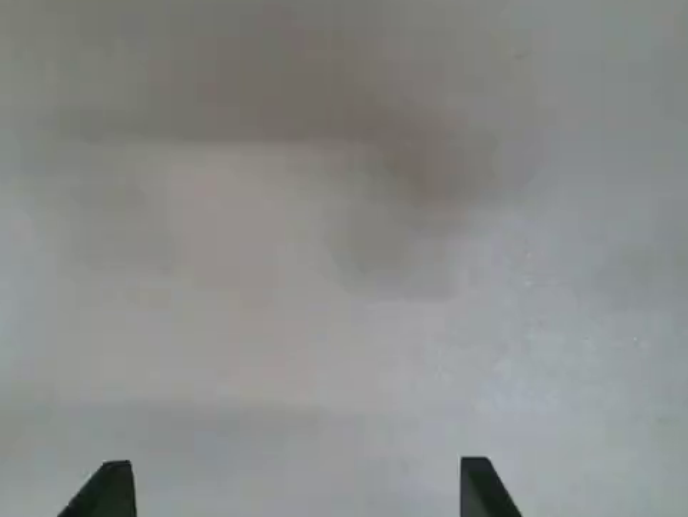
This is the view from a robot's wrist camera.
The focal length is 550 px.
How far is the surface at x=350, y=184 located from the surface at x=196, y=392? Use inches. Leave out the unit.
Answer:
4.1
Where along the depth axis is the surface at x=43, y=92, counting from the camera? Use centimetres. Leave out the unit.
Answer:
18.2
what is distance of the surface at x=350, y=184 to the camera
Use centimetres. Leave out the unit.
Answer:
18.4
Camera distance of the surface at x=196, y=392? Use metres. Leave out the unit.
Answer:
0.217
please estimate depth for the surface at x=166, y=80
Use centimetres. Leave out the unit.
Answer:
17.7
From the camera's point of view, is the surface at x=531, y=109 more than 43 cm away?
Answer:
no
